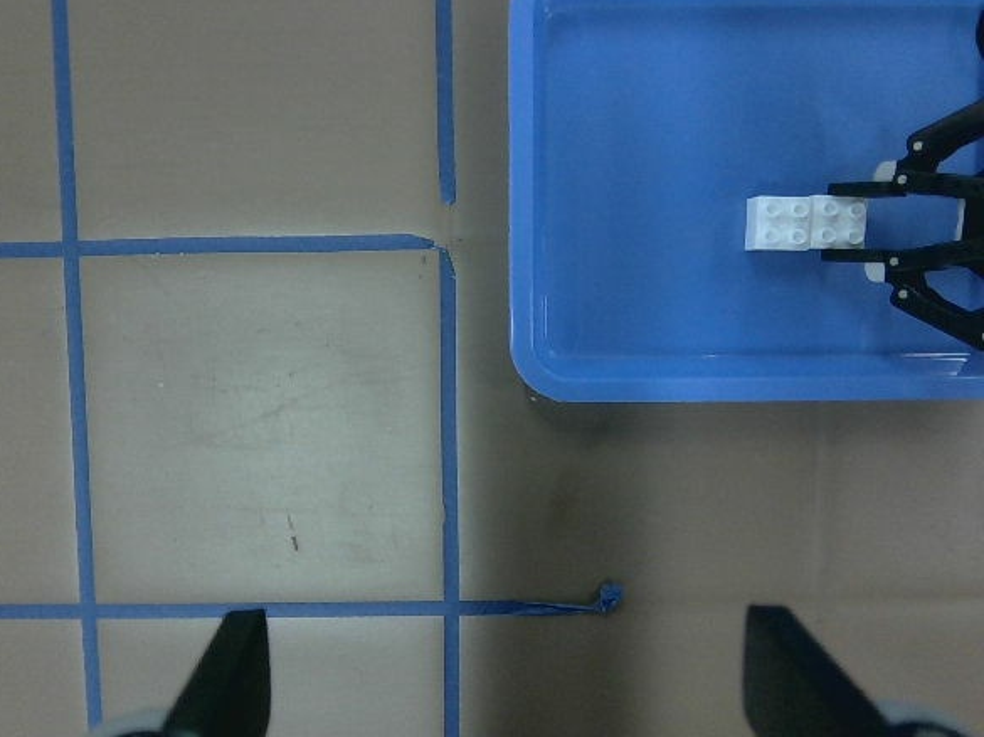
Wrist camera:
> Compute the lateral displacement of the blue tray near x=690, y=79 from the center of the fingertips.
5.4 inches right
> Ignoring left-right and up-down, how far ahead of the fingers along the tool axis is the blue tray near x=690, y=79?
~13.5 inches
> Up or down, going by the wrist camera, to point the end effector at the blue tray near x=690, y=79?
up
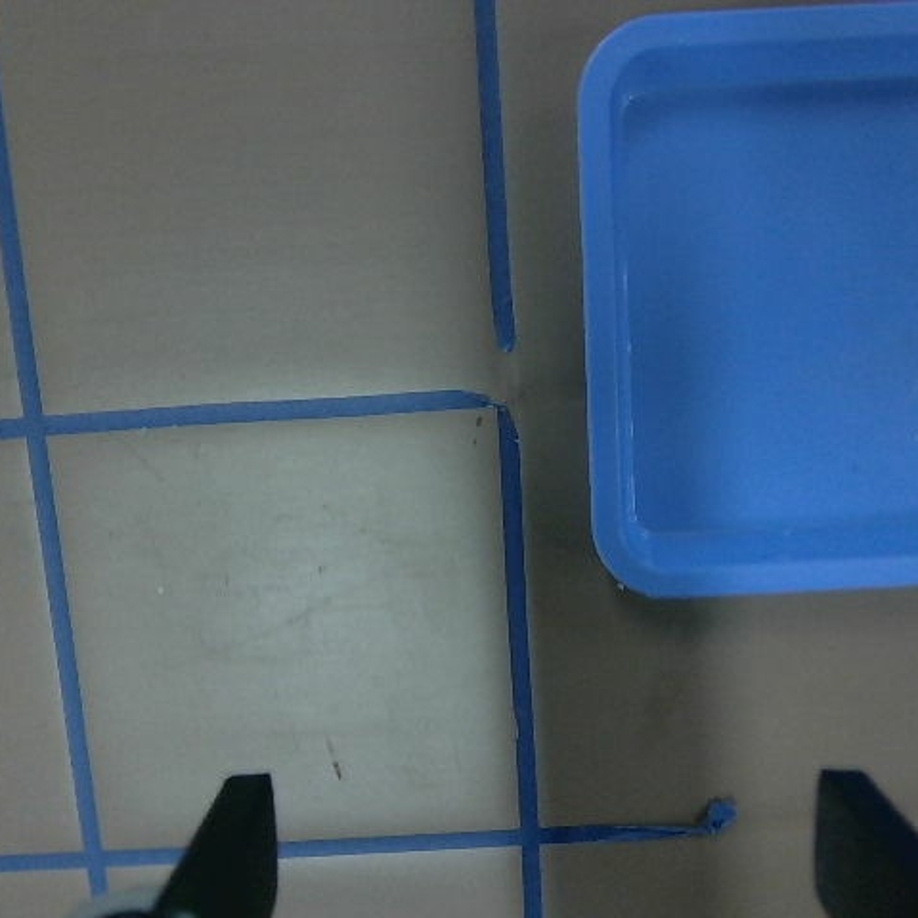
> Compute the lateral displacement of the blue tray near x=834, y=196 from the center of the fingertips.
6.3 inches right
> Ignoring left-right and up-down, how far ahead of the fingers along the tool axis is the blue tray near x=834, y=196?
~11.3 inches
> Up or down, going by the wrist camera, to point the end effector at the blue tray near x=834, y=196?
up
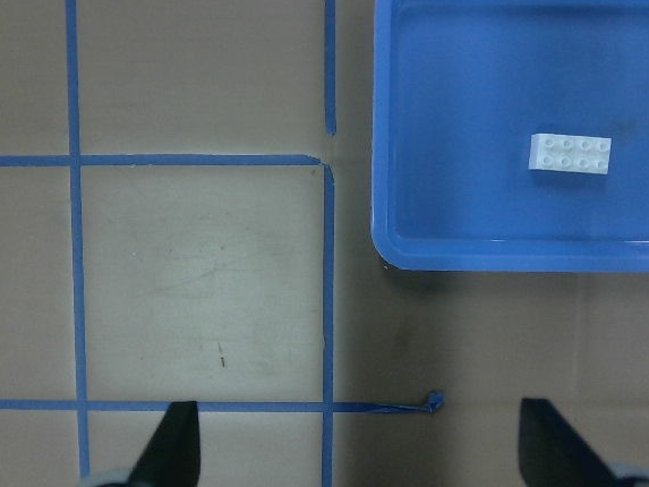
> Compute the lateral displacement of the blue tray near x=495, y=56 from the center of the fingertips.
5.8 inches right
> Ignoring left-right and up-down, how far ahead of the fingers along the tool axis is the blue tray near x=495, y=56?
~13.5 inches
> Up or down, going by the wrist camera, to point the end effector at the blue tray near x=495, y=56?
up
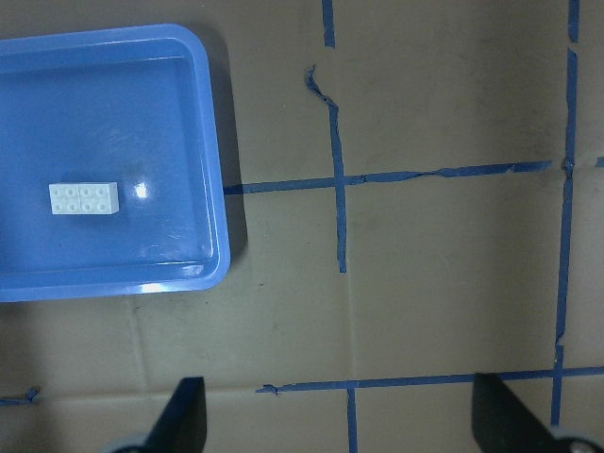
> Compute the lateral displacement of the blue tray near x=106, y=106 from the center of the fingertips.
8.6 inches left
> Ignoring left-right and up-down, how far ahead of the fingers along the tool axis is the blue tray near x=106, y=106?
~12.3 inches
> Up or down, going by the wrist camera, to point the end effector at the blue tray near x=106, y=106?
up
